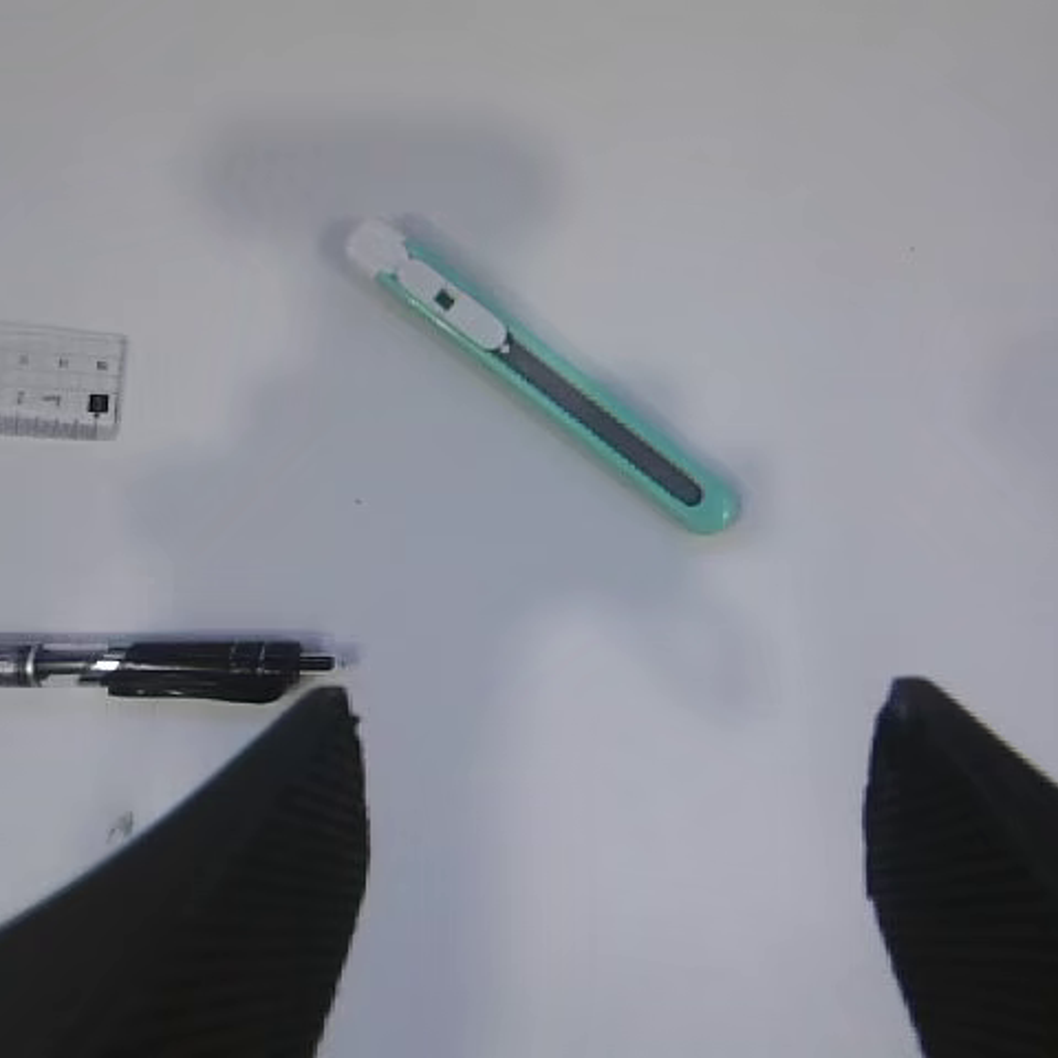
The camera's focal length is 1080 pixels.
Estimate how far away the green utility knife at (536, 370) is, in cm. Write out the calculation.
Physical span ≈ 12.9 cm
Edge pixels: (356, 229), (730, 523)
Span in the image = √((730 − 356)² + (523 − 229)²) = 476 px
Depth = focal length × physical span / span in the image = 1080 × 12.9 / 476 = 29.3 cm
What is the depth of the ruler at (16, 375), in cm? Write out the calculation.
Physical span ≈ 2.9 cm
Edge pixels: (13, 433), (19, 327)
Span in the image = √((19 − 13)² + (433 − 327)²) = 106 px
Depth = focal length × physical span / span in the image = 1080 × 2.9 / 106 = 29.5 cm
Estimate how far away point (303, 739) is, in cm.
10.2
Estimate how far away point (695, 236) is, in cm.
30.7
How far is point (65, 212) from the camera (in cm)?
30.4
